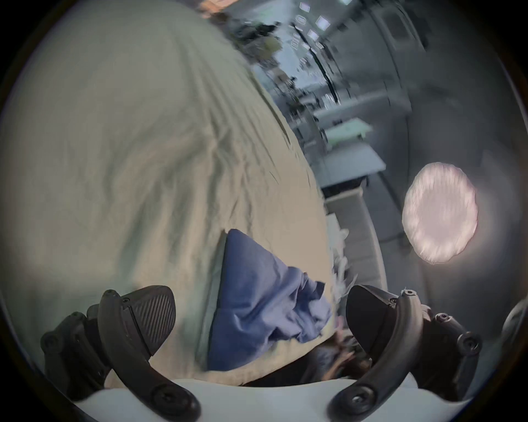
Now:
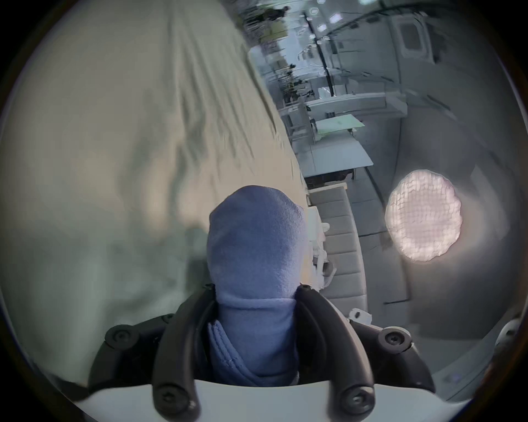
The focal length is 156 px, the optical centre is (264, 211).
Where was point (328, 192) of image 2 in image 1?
[345, 200]
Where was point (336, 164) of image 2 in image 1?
[349, 172]
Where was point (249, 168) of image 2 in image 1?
[272, 175]
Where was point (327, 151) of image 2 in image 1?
[339, 159]
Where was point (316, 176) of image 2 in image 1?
[331, 186]
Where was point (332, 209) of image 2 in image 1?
[350, 216]
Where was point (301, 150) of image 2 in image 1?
[314, 161]
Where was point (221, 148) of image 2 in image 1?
[247, 157]
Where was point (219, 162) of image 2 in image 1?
[247, 169]
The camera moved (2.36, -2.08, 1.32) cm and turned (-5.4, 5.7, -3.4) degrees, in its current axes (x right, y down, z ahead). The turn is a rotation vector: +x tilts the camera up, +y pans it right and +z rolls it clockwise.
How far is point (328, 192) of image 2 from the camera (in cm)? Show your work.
Match in image 1: (345, 200)
Lens distortion: too large to triangulate
Estimated depth ≈ 139.7 cm
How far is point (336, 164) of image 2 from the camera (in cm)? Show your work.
Match in image 1: (349, 172)
Lens distortion: too large to triangulate
Estimated depth ≈ 296.9 cm
